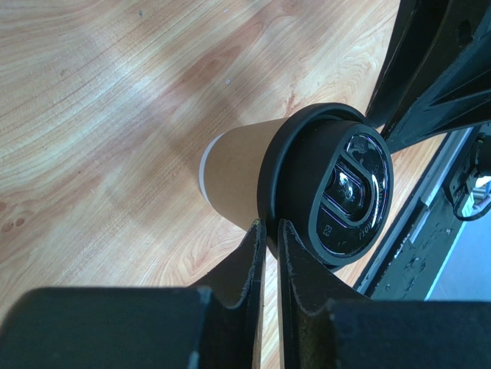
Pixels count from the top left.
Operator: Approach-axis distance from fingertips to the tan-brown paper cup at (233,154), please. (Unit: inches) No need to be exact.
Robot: Estimated 2 inches.
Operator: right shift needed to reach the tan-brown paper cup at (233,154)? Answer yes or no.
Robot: no
